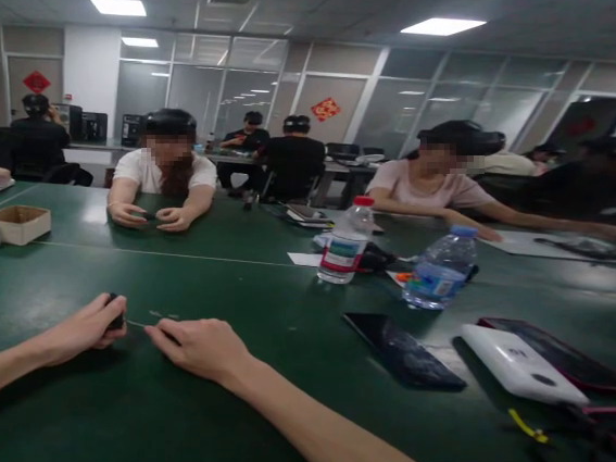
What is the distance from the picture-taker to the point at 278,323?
0.574 meters

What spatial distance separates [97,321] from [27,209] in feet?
1.873

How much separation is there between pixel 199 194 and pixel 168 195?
19.6 cm

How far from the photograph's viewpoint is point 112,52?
16.790 feet

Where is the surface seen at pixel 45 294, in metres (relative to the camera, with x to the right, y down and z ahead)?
(-0.412, 0.147, 0.470)

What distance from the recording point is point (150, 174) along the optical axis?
1239 millimetres

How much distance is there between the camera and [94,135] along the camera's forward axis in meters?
3.462

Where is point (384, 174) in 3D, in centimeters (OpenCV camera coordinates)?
(29.3, -33.3, 179.9)

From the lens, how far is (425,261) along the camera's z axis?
2.525 feet

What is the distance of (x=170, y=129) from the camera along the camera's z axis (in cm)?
114.8

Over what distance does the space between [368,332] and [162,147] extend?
1.020 m

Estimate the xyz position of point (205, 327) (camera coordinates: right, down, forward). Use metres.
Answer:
(-0.114, 0.151, 0.405)

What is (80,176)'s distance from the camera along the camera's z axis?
3070 mm

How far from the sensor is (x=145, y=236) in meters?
0.814

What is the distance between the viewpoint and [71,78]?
5295 millimetres

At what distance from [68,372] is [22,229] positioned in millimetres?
457
